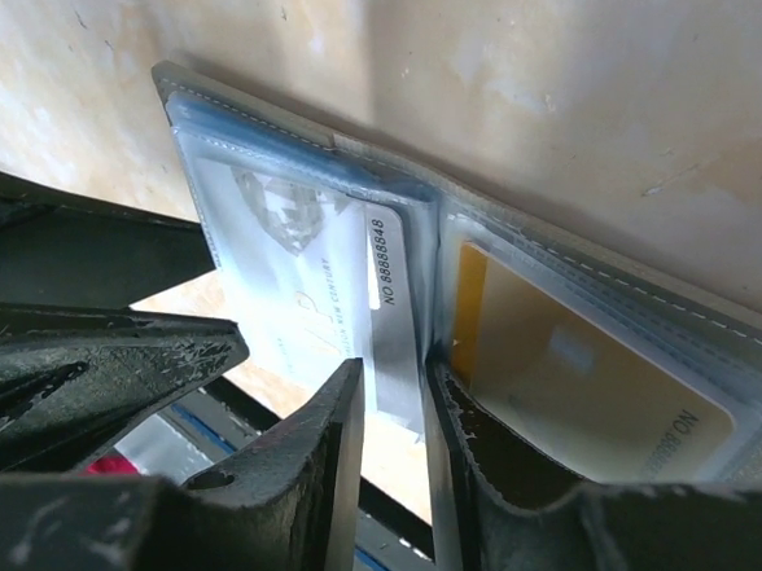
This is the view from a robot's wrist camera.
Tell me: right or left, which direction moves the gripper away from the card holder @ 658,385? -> left
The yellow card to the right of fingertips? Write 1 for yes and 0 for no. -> 1
